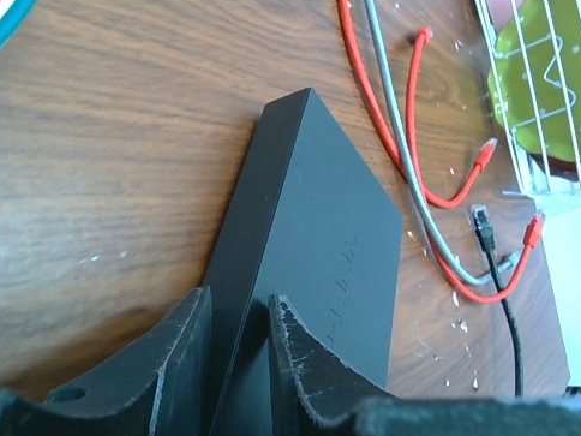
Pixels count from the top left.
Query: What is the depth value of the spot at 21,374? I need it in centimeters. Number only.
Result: 11.5
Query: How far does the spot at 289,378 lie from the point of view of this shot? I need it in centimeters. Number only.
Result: 8.2
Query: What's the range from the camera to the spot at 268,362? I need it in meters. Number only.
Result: 0.145
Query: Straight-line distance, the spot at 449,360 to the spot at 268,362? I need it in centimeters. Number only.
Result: 24.0
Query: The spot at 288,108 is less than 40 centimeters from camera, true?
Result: Yep.
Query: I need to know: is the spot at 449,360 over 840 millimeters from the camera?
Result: Nope.
